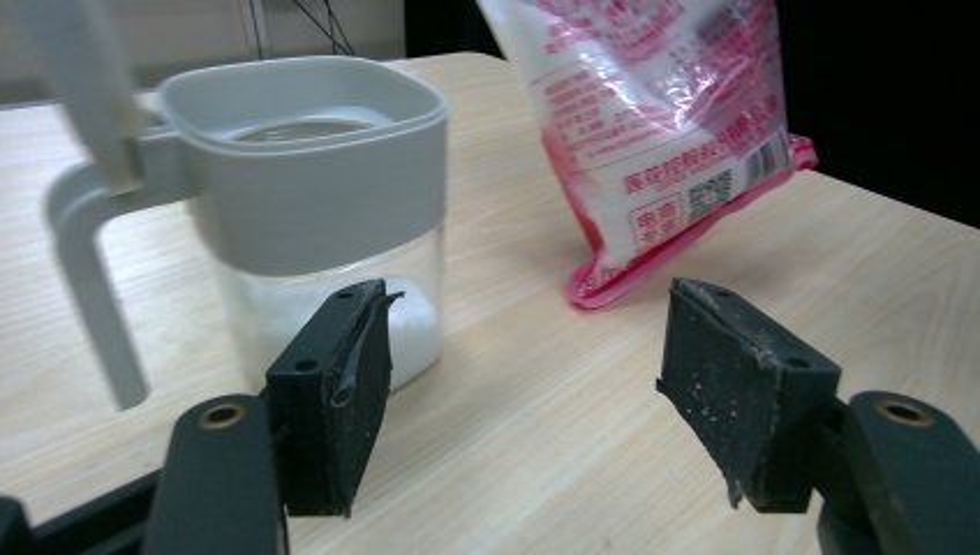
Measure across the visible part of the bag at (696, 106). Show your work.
Actual size ≈ 11.7 cm
Edge pixels: (546, 152), (783, 81)
Size in the image = √((783 − 546)² + (152 − 81)²) = 247 px
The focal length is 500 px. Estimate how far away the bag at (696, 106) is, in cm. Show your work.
Depth = focal length × actual size ÷ size in the image = 500 × 11.7 ÷ 247 = 23.7 cm
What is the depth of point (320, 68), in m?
0.174
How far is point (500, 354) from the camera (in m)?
0.212
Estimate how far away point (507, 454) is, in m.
0.174
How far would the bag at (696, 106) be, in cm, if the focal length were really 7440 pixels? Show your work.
Depth = focal length × actual size ÷ size in the image = 7440 × 11.7 ÷ 247 = 352.4 cm
